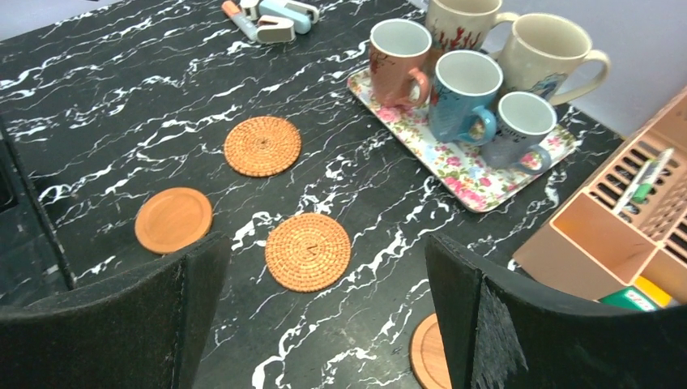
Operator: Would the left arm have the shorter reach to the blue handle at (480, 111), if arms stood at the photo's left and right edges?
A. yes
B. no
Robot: B.
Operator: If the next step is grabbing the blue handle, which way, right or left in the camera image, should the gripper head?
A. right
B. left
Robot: A.
